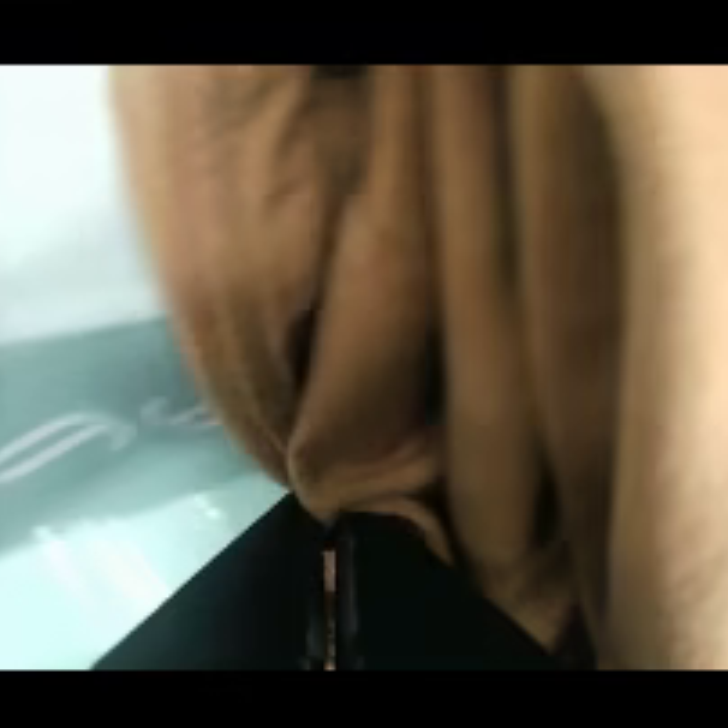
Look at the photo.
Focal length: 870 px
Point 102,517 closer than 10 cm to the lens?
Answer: no
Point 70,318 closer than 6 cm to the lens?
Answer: no
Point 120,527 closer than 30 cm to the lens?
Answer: yes
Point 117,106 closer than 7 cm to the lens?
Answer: no
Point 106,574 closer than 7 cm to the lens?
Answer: no
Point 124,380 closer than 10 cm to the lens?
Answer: no
